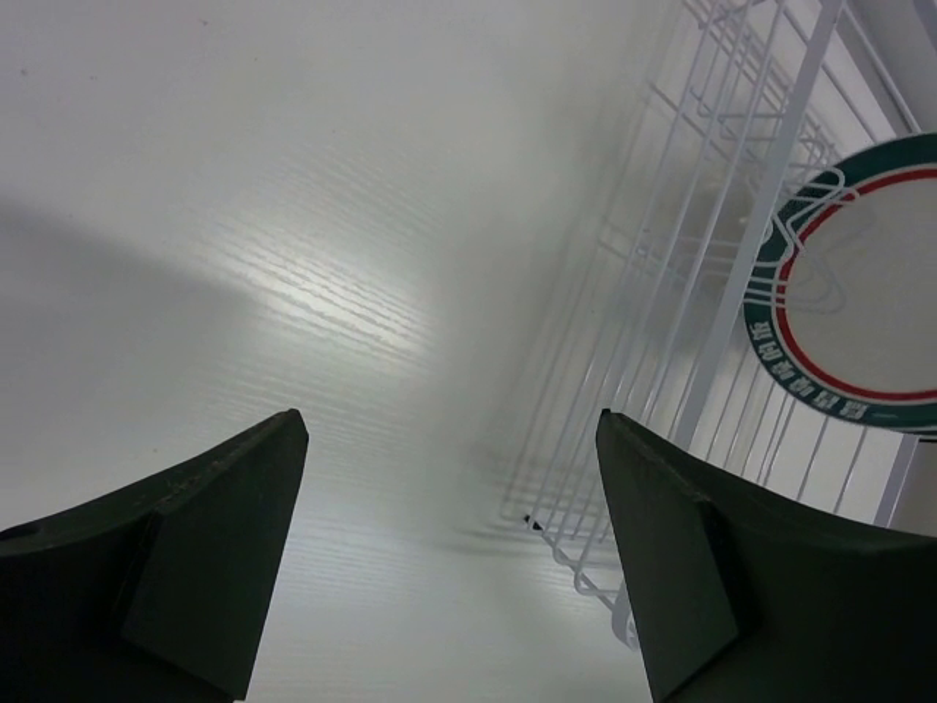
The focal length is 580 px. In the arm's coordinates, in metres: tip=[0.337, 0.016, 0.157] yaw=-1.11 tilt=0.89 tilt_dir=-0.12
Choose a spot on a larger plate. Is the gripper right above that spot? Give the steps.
Larger plate: at (841, 299)
Going straight down, the gripper lands at: (281, 350)
Error right in the picture ≈ 0.385 m
Error up in the picture ≈ 0.009 m
Picture right, in the arm's axes = (cos(yaw), sin(yaw)) = (cos(-1.11), sin(-1.11)) = (0.445, -0.896)
Picture up, in the arm's axes = (-sin(yaw), cos(yaw)) = (0.896, 0.445)
Move = error right × picture right + error up × picture up = 0.385 × (0.445, -0.896) + 0.009 × (0.896, 0.445) = (0.179, -0.341) m
Goal = tip + move = (0.337, 0.016) + (0.179, -0.341) = (0.516, -0.325) m
Length of the move = √(0.179² + (-0.341)²) = 0.385 m
Lined up (within 0.02 m)? 0.385 ≥ 0.02, so no
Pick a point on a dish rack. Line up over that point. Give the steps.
Dish rack: at (759, 101)
Going straight down, the gripper lands at: (281, 350)
Error right in the picture ≈ 0.373 m
Error up in the picture ≈ 0.160 m
Picture right, in the arm's axes = (cos(yaw), sin(yaw)) = (cos(-1.11), sin(-1.11)) = (0.445, -0.896)
Picture up, in the arm's axes = (-sin(yaw), cos(yaw)) = (0.896, 0.445)
Move = error right × picture right + error up × picture up = 0.373 × (0.445, -0.896) + 0.160 × (0.896, 0.445) = (0.309, -0.263) m
Goal = tip + move = (0.337, 0.016) + (0.309, -0.263) = (0.646, -0.247) m
Length of the move = √(0.309² + (-0.263)²) = 0.406 m
Lined up before moving (within 0.02 m)? 0.406 ≥ 0.02, so no
